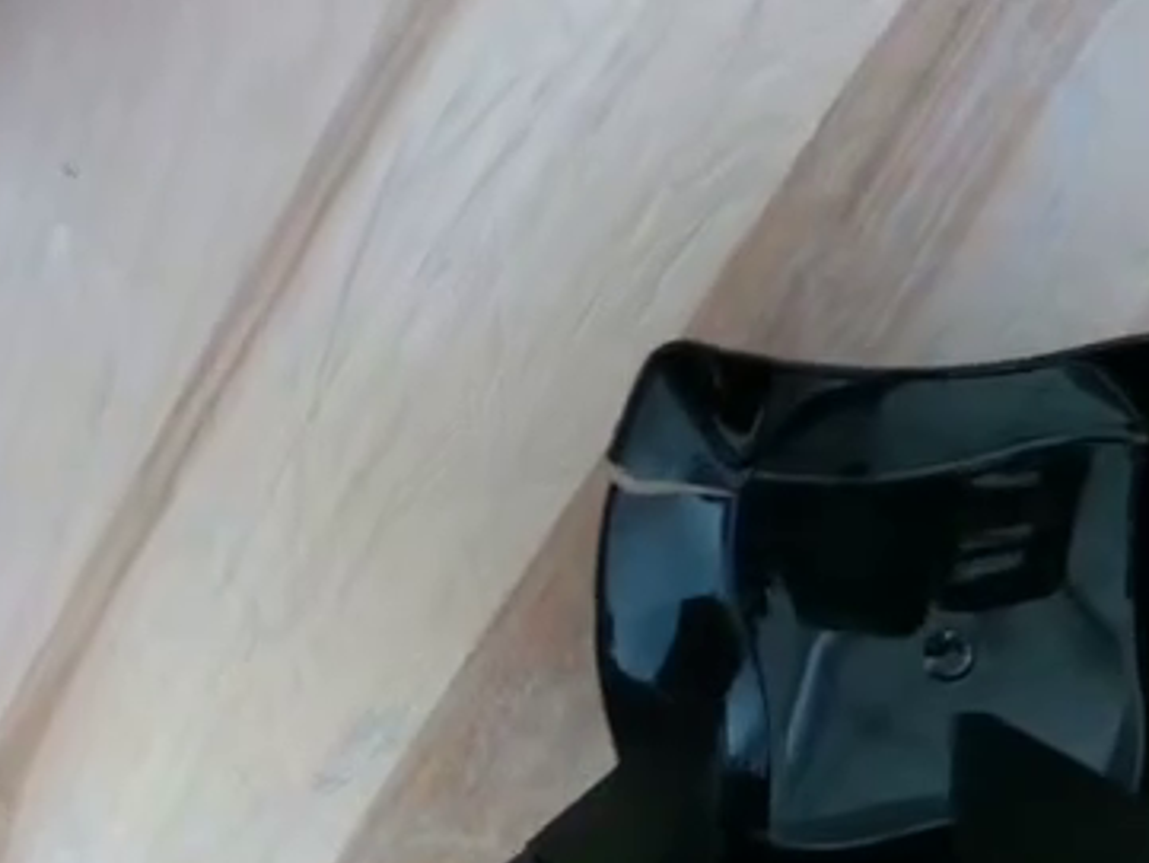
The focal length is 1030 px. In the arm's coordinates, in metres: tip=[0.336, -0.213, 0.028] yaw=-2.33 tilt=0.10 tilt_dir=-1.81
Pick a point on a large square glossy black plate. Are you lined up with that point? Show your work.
Large square glossy black plate: at (1039, 593)
Spot straight below the gripper: (823, 752)
Offset right in the image ≈ 0.023 m
Offset up in the image ≈ 0.016 m
Image right, in the arm's axes = (cos(yaw), sin(yaw)) = (cos(-2.33), sin(-2.33)) = (-0.688, -0.725)
Image up, in the arm's axes = (-sin(yaw), cos(yaw)) = (0.725, -0.688)
Move = offset right · image right + offset up · image up = 0.023 · (-0.688, -0.725) + 0.016 · (0.725, -0.688) = (-0.004, -0.028) m
Goal = tip + move = (0.336, -0.213) + (-0.004, -0.028) = (0.332, -0.241) m
Distance to move = √((-0.004)² + (-0.028)²) = 0.028 m
Lined up (within 0.02 m)? 0.028 ≥ 0.02, so no
